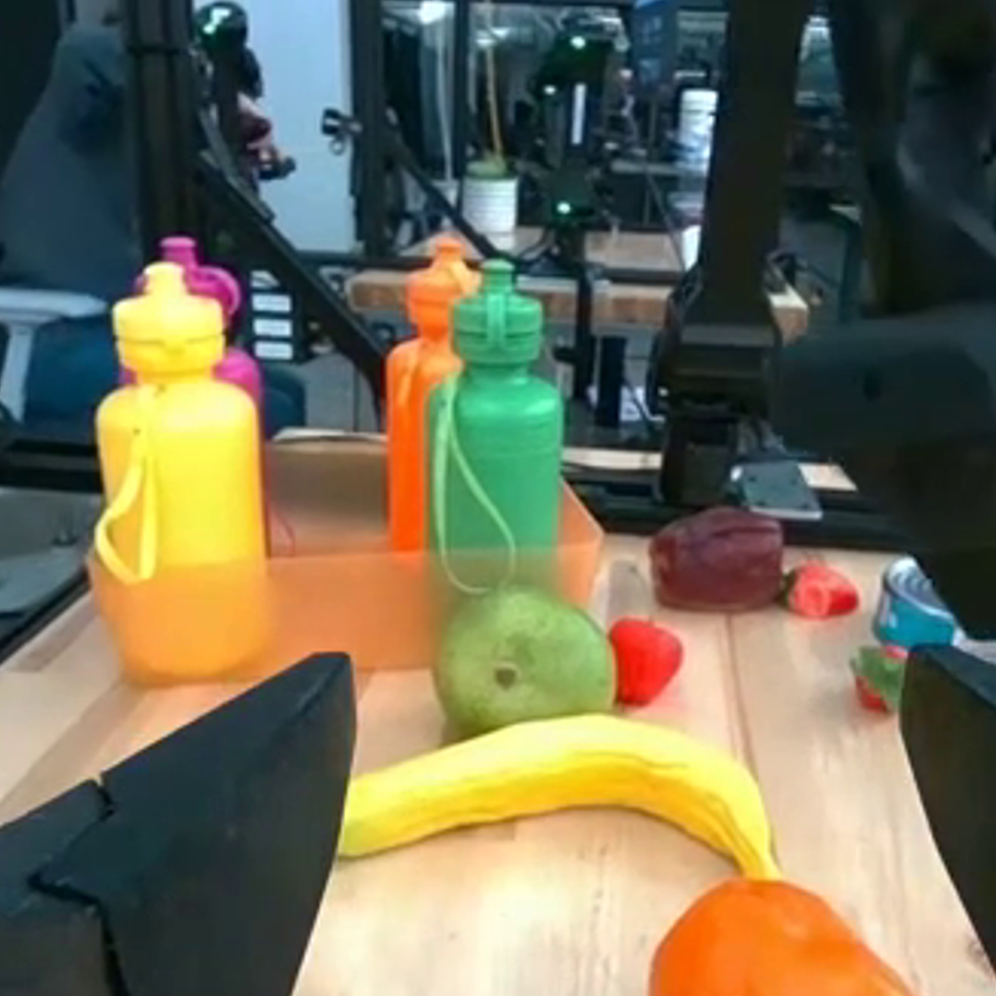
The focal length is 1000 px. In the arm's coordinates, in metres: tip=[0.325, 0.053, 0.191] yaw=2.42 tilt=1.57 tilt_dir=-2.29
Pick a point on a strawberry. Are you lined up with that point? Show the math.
Strawberry: at (647, 650)
Going straight down, the gripper lands: below the picture
Gap right in the picture: about 0.033 m
Gap up in the picture: about 0.341 m
Picture right, in the arm's axes = (cos(yaw), sin(yaw)) = (cos(2.42), sin(2.42)) = (-0.751, 0.661)
Picture up, in the arm's axes = (-sin(yaw), cos(yaw)) = (-0.661, -0.751)
Move = gap right * picture right + gap up * picture up = 0.033 * (-0.751, 0.661) + 0.341 * (-0.661, -0.751) = (-0.250, -0.234) m
Target = tip + move = (0.325, 0.053) + (-0.250, -0.234) = (0.075, -0.181) m
Distance to move = sqrt((-0.250)^2 + (-0.234)^2) = 0.342 m
Lined up (within 0.02 m)? 0.342 >= 0.02, so no
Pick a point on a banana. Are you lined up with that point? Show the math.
Banana: at (580, 759)
Going straight down, the gripper lands: below the picture
Gap right in the picture: about -0.001 m
Gap up in the picture: about 0.244 m
Picture right, in the arm's axes = (cos(yaw), sin(yaw)) = (cos(2.42), sin(2.42)) = (-0.751, 0.661)
Picture up, in the arm's axes = (-sin(yaw), cos(yaw)) = (-0.661, -0.751)
Move = gap right * picture right + gap up * picture up = -0.001 * (-0.751, 0.661) + 0.244 * (-0.661, -0.751) = (-0.161, -0.184) m
Target = tip + move = (0.325, 0.053) + (-0.161, -0.184) = (0.164, -0.131) m
Distance to move = sqrt((-0.161)^2 + (-0.184)^2) = 0.244 m
Lined up (within 0.02 m)? 0.244 >= 0.02, so no
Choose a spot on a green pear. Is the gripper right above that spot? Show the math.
Green pear: at (525, 665)
Going straight down, the gripper lands: below the picture
Gap right in the picture: about -0.025 m
Gap up in the picture: about 0.278 m
Picture right, in the arm's axes = (cos(yaw), sin(yaw)) = (cos(2.42), sin(2.42)) = (-0.751, 0.661)
Picture up, in the arm's axes = (-sin(yaw), cos(yaw)) = (-0.661, -0.751)
Move = gap right * picture right + gap up * picture up = -0.025 * (-0.751, 0.661) + 0.278 * (-0.661, -0.751) = (-0.165, -0.225) m
Target = tip + move = (0.325, 0.053) + (-0.165, -0.225) = (0.160, -0.172) m
Distance to move = sqrt((-0.165)^2 + (-0.225)^2) = 0.279 m
Lined up (within 0.02 m)? 0.279 >= 0.02, so no
